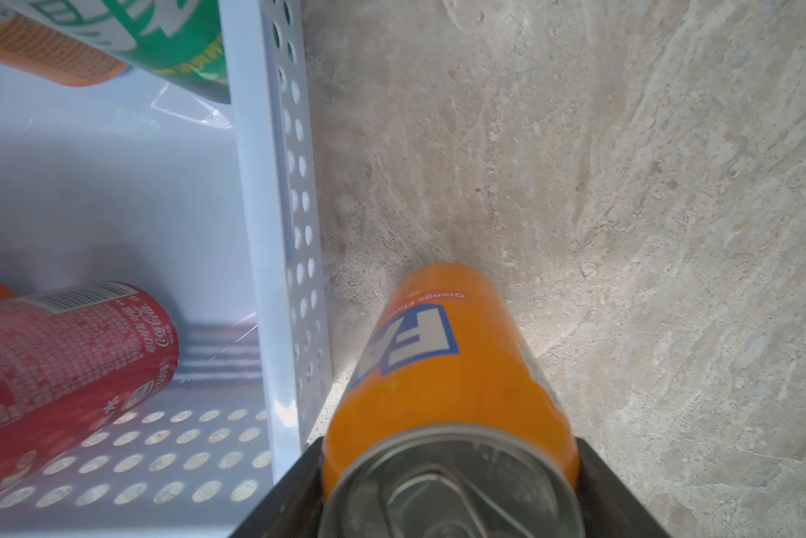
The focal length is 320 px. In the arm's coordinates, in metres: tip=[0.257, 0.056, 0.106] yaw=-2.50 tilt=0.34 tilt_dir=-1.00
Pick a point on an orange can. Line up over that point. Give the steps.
Orange can: pixel (449, 361)
Going straight down, the gripper lands at: (445, 337)
Gap right in the image ≈ 0.000 m
Gap up in the image ≈ 0.029 m (measured in the arm's xy plane; from this camera angle, the point appears below the landing spot)
Image right, in the arm's axes = (cos(yaw), sin(yaw)) = (cos(-2.50), sin(-2.50)) = (-0.801, -0.598)
Image up, in the arm's axes = (-sin(yaw), cos(yaw)) = (0.598, -0.801)
Move = gap right × image right + gap up × image up = 0.000 × (-0.801, -0.598) + 0.029 × (0.598, -0.801) = (0.017, -0.023) m
Goal = tip + move = (0.257, 0.056) + (0.017, -0.023) = (0.274, 0.033) m
Distance to move = √(0.017² + (-0.023)²) = 0.029 m
Lined up before the move (within 0.02 m)? 0.029 ≥ 0.02, so no
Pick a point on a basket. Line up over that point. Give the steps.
Basket: pixel (269, 210)
Going straight down, the gripper lands at: (445, 337)
Gap right in the image ≈ -0.054 m
Gap up in the image ≈ 0.065 m
Image right, in the arm's axes = (cos(yaw), sin(yaw)) = (cos(-2.50), sin(-2.50)) = (-0.801, -0.598)
Image up, in the arm's axes = (-sin(yaw), cos(yaw)) = (0.598, -0.801)
Move = gap right × image right + gap up × image up = -0.054 × (-0.801, -0.598) + 0.065 × (0.598, -0.801) = (0.082, -0.020) m
Goal = tip + move = (0.257, 0.056) + (0.082, -0.020) = (0.339, 0.036) m
Distance to move = √(0.082² + (-0.020)²) = 0.084 m
Lined up before the move (within 0.02 m)? 0.084 ≥ 0.02, so no
